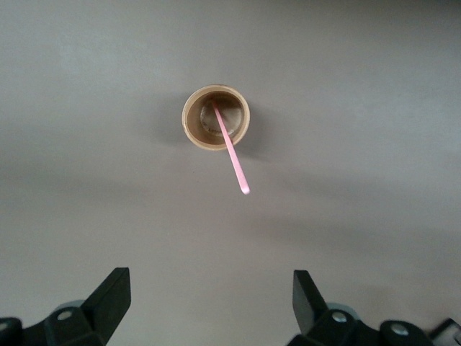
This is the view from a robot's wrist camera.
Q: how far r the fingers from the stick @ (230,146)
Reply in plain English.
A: Close to 7.7 in.
